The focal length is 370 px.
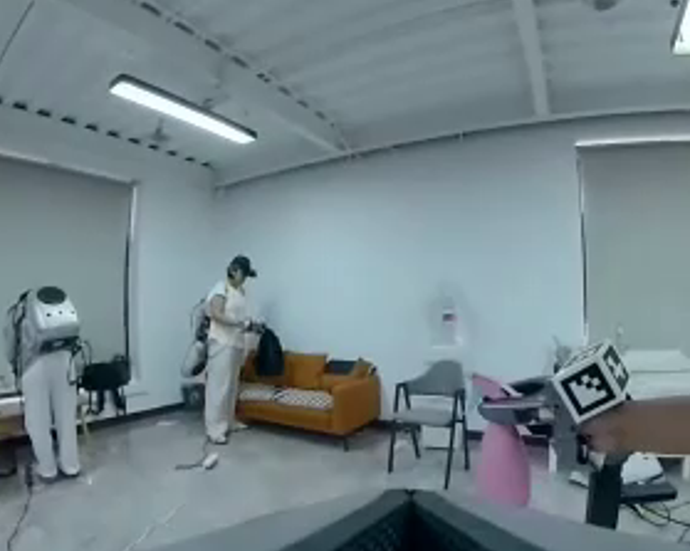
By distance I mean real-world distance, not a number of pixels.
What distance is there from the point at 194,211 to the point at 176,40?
286.1 centimetres

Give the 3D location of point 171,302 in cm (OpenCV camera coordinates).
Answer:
(-216.4, 31.3, 459.2)

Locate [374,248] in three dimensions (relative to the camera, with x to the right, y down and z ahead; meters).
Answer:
(0.293, -0.278, 3.763)

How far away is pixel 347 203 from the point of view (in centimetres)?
398.1

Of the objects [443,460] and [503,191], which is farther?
[503,191]

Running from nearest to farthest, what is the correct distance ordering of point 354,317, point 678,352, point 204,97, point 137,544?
point 137,544 < point 678,352 < point 204,97 < point 354,317

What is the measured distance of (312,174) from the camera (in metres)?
4.28

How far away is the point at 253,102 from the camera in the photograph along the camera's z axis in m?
2.87

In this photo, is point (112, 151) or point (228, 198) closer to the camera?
point (112, 151)

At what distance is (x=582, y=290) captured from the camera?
268.9 centimetres

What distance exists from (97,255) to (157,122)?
1.57m

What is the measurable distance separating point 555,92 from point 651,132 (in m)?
0.92

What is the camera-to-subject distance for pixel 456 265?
3.29 metres

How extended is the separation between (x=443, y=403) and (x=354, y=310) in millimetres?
1342

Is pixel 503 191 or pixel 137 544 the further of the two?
pixel 503 191

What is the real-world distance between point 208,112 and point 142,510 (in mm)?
2789

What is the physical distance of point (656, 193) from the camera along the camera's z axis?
2.42 metres

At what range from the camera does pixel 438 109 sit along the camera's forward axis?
3286 mm

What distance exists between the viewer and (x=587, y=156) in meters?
2.75

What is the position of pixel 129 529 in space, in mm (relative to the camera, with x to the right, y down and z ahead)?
(-1327, 1432, 1825)

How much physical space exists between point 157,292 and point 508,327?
13.031 ft

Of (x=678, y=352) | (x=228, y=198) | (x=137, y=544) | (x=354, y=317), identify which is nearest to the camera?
(x=137, y=544)

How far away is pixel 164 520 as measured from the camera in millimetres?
1964
